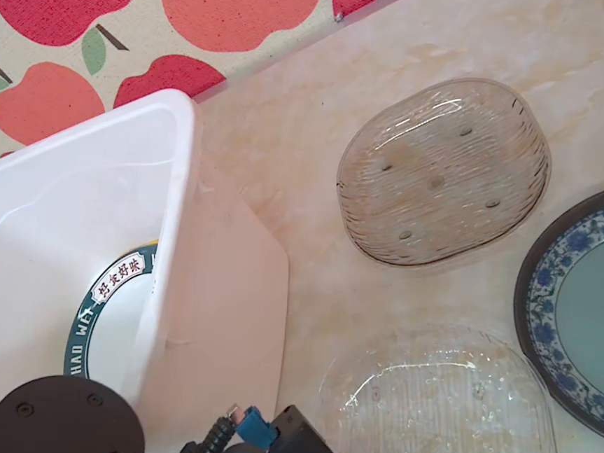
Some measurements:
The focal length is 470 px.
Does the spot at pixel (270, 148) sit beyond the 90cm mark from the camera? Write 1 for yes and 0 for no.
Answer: 0
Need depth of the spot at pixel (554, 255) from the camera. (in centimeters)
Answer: 33cm
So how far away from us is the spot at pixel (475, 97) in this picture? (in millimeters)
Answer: 425mm
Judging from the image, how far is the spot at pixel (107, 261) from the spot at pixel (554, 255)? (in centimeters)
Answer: 44cm
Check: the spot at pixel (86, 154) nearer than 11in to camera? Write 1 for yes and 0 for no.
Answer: 0
